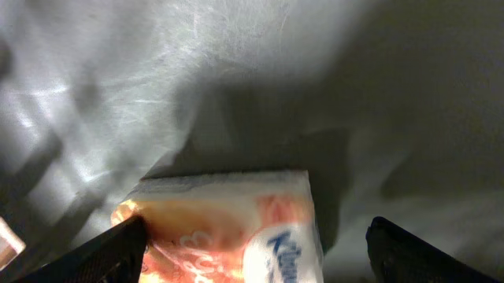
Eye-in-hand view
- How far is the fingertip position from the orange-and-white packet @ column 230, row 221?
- 0.6 inches
